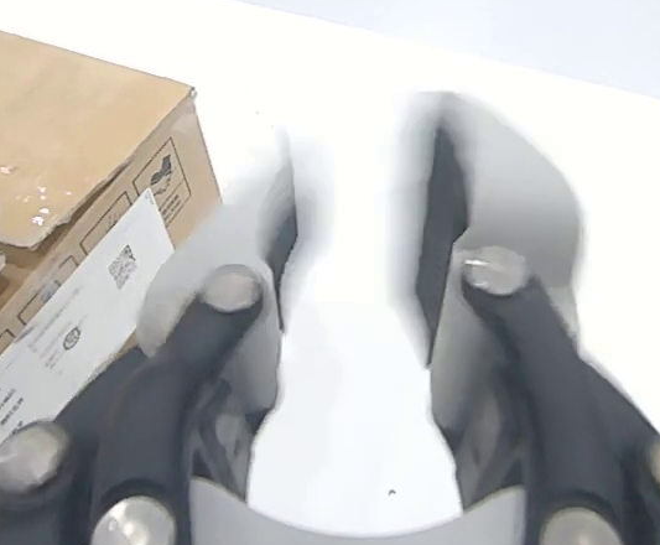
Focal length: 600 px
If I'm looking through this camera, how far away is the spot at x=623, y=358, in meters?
That's 0.392 meters.
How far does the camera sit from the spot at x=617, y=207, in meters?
Approximately 0.449 meters.
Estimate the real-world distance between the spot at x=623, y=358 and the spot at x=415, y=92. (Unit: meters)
They're about 0.285 meters apart.
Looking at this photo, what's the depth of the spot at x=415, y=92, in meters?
It's 0.530 meters away.
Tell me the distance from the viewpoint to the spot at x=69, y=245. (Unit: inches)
About 10.2 inches from the camera.
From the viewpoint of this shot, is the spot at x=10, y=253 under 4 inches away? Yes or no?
No
